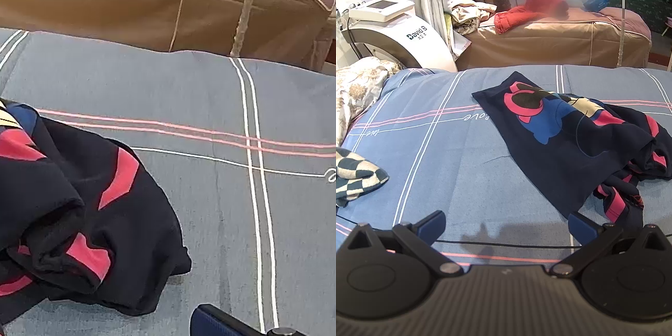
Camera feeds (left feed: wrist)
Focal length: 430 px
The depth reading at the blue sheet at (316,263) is 0.39 m.
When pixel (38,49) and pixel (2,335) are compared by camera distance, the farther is pixel (38,49).
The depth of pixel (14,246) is 0.31 m.
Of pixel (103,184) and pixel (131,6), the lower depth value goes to pixel (103,184).
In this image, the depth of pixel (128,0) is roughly 1.20 m.
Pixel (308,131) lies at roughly 0.52 m from the camera.
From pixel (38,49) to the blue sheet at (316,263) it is 0.44 m.
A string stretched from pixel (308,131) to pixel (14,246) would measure 0.38 m.
